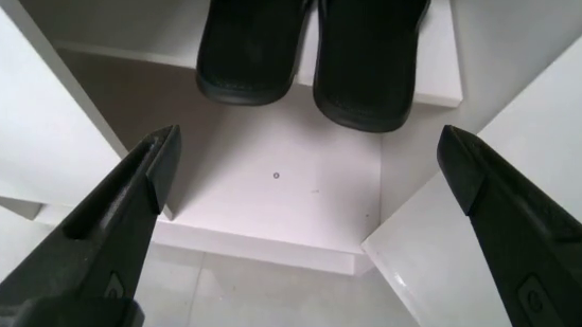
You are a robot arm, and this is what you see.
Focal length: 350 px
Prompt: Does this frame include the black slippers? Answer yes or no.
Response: Yes.

